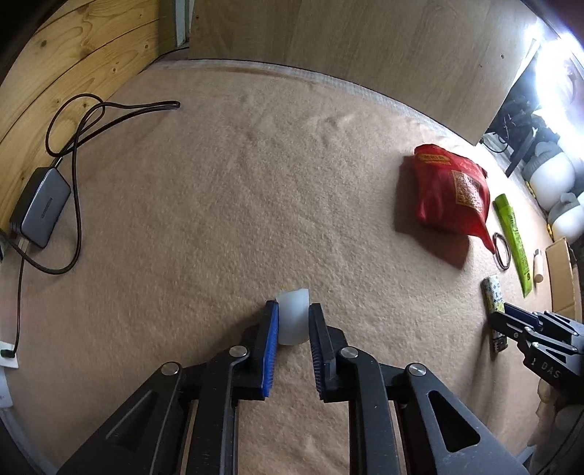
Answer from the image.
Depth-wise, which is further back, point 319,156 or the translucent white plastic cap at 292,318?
Point 319,156 is further.
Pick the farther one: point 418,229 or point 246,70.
Point 246,70, I'd say.
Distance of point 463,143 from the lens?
Close to 291 mm.
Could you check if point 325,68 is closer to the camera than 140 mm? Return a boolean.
False
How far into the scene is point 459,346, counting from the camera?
I'd say 141 mm.
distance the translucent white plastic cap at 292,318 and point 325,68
Estimated: 355 mm.
